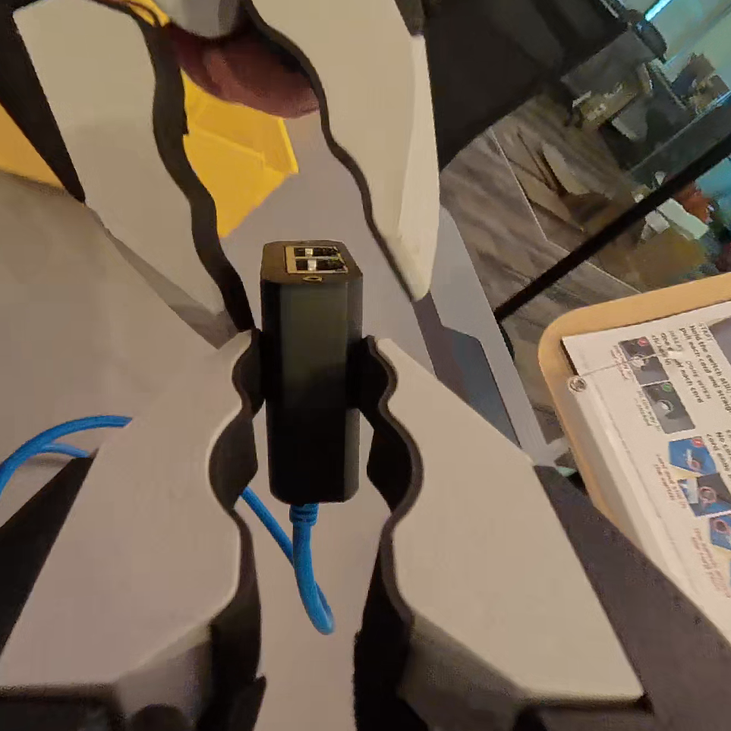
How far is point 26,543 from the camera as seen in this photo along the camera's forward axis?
0.244 ft

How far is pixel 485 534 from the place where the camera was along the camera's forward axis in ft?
0.269

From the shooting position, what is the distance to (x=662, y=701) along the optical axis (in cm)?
6.3

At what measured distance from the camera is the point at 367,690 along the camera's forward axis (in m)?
0.399

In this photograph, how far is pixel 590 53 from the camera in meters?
1.282

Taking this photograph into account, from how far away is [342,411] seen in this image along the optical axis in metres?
0.130

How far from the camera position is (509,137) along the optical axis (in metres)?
4.282

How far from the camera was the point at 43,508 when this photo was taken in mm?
80

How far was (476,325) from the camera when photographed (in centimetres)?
83.4

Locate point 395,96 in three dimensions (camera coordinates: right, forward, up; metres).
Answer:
(0.005, 0.136, 0.057)
